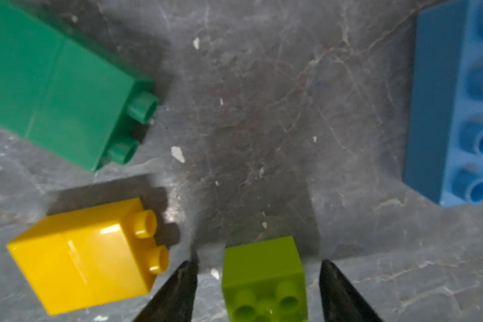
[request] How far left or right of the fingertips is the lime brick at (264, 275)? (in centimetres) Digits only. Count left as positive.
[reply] -0.1
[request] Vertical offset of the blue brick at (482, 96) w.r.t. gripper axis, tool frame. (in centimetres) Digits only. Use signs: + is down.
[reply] -7.3
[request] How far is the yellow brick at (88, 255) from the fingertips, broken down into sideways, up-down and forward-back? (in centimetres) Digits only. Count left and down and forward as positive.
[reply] (6.1, -2.3, -1.2)
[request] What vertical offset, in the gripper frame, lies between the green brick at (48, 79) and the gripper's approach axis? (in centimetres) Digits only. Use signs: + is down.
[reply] -7.7
